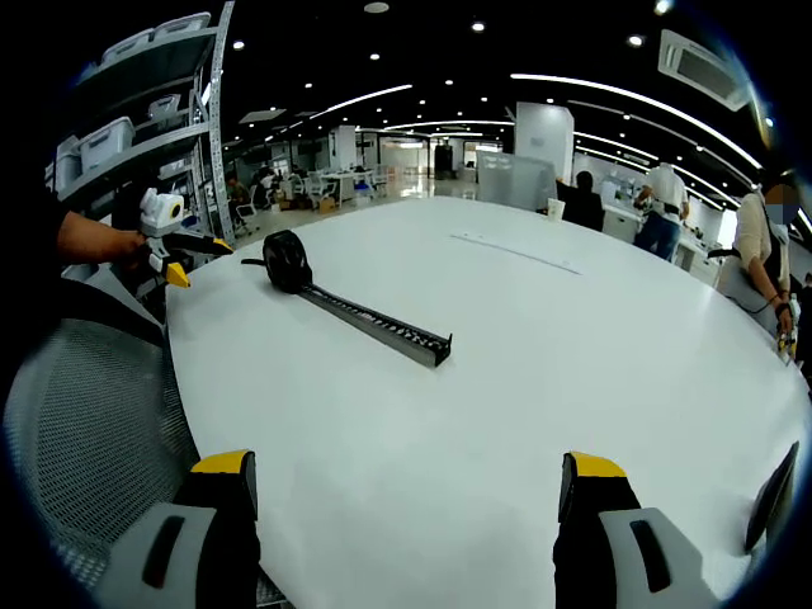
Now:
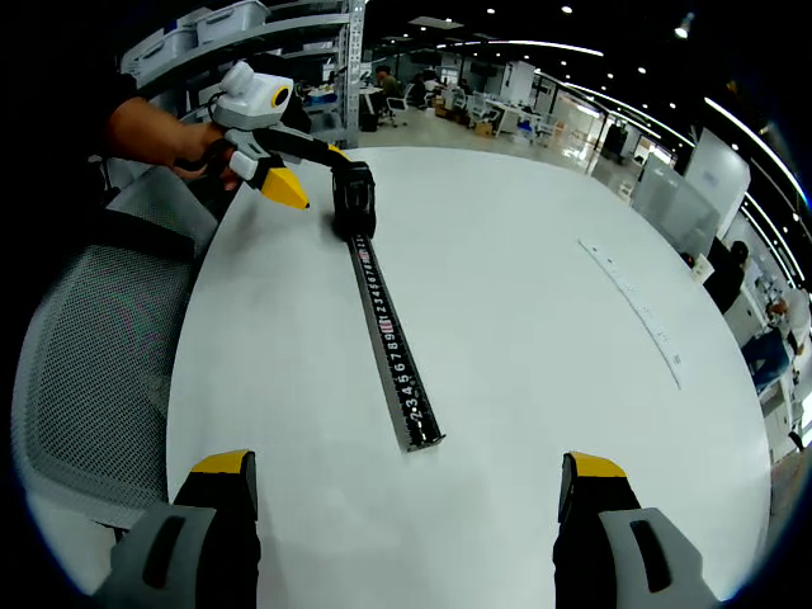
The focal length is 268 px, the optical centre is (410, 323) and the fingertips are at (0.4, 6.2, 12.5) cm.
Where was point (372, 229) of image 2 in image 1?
[310, 278]
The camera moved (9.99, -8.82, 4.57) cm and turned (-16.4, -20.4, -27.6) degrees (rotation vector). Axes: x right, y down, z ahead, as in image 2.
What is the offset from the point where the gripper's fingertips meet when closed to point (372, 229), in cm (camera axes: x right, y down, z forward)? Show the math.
In image 1: (310, 278)
Lens distortion: small
With the camera's turn undone = (310, 278) rotated by (16.4, 20.4, 27.6) degrees = (454, 177)
Disparity in x = 454 - 372 = 82 px
Pixels from centre = 454 - 410 = 44 px
Depth = (focal length · move right - pixels from centre · move ahead) / disparity = (268 · 9.99 - 44 · 4.57) / 82 = (2677.32 - 201.08) / 82 = 2476.24 / 82 = 30.2 cm
Right of the camera ≈ -4.5 cm
Down from the camera ≈ -11.1 cm
From the fingertips = (right, down, depth) - fingertips = (-4.5, -11.1, 30.2) - (0.4, 6.2, 12.5) = (-4.9, -17.3, 17.7) cm
Between the fingers? no
